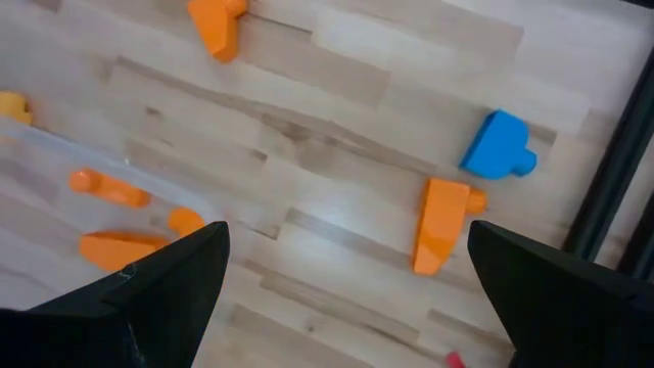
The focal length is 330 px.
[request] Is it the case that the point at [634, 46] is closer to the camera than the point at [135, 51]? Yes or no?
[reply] Yes.
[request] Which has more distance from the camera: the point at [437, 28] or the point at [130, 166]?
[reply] The point at [130, 166].
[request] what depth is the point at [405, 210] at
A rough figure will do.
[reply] 36 centimeters.
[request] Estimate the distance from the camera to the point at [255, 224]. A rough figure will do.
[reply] 38 centimeters.
